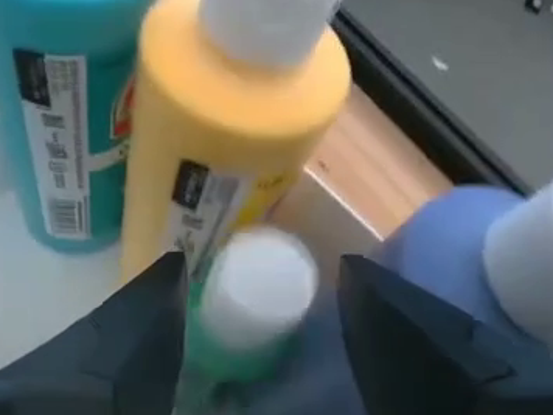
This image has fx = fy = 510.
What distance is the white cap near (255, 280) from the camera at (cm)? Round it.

12 cm from the camera.

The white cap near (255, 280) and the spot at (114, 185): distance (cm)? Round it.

Straight line: 9 cm.

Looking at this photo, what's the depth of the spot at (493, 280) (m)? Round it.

Approximately 0.09 m.

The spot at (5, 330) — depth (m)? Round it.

0.19 m, roughly.

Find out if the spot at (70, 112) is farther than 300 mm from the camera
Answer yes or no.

no

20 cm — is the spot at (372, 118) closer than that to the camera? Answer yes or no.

no

